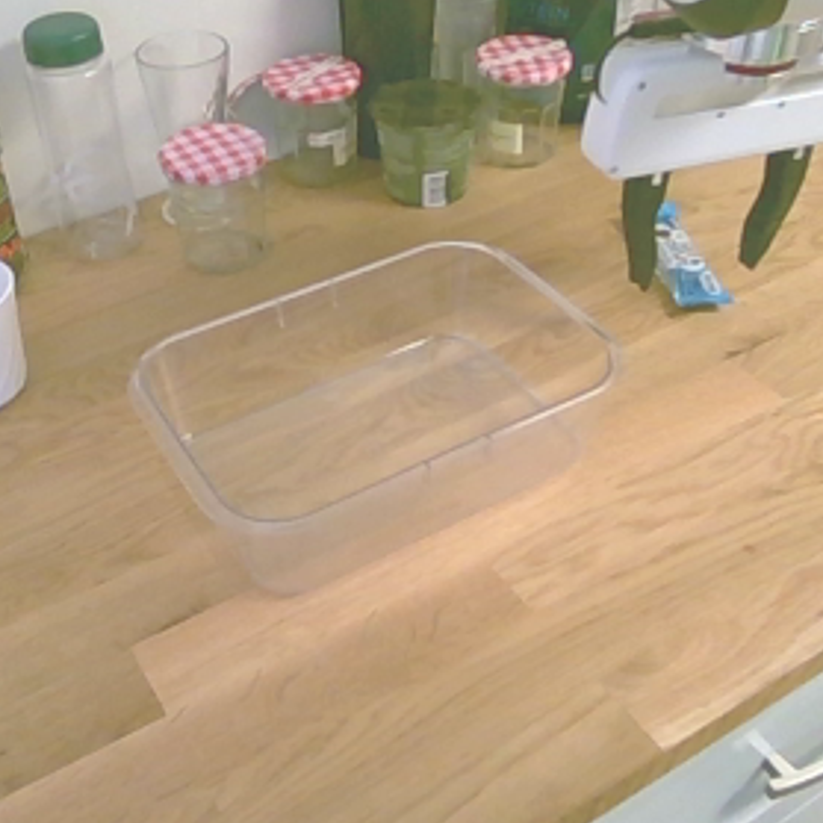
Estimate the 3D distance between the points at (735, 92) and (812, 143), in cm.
8.7
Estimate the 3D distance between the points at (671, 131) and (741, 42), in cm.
6.7
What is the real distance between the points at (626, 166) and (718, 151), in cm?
6.5
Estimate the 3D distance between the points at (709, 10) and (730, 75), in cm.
16.0
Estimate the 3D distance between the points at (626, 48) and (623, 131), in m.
0.05
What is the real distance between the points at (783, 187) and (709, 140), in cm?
8.8
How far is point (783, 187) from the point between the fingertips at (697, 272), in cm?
8.0
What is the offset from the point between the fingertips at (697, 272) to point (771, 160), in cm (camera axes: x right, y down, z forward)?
3.6, -7.4, -3.8
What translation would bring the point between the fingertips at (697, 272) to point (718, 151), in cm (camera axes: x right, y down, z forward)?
-1.4, -7.4, -7.9
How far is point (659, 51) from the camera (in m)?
0.70
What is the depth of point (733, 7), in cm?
54.6
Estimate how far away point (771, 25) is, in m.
0.56
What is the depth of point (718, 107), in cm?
71.8
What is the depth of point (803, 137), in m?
0.75
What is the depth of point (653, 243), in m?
0.77
